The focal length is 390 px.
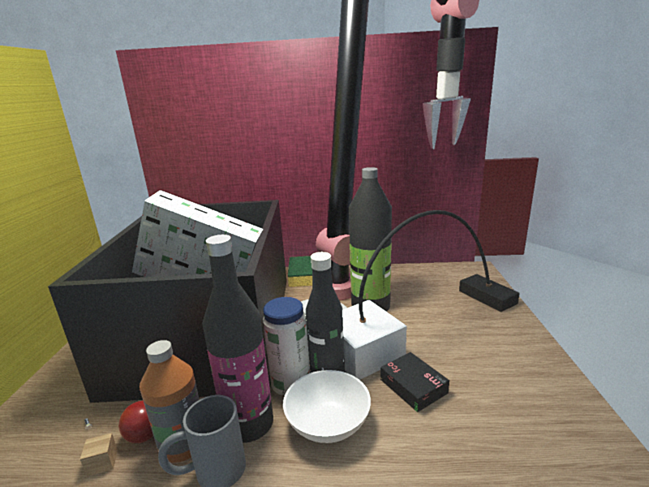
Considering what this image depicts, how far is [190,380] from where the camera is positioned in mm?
520

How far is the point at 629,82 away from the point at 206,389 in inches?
105.81

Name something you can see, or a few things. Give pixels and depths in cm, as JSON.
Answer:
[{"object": "bottle", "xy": [324, 319], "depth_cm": 59.9}, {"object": "ball", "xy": [135, 424], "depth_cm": 54.6}, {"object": "block", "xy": [99, 454], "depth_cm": 51.9}, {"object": "bowl", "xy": [327, 406], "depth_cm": 61.3}]

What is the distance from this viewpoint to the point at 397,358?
67.3 centimetres

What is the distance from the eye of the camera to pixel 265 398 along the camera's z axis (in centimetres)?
56.0

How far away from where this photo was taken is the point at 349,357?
0.66 metres

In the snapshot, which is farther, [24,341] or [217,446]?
[24,341]

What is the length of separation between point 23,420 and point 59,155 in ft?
2.04

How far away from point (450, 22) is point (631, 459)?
85.2 cm

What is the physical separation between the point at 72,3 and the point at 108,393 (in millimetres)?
2503

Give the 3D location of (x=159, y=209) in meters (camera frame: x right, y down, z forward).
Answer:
(-0.289, -0.059, 0.684)

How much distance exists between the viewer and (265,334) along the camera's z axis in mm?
611

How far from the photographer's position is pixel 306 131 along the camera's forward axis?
110.5 cm

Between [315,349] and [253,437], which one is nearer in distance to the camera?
[253,437]

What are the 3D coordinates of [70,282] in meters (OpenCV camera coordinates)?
(-0.376, 0.057, 0.578)

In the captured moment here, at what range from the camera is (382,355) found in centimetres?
67.8

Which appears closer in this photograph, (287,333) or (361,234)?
(287,333)

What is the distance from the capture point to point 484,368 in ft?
2.23
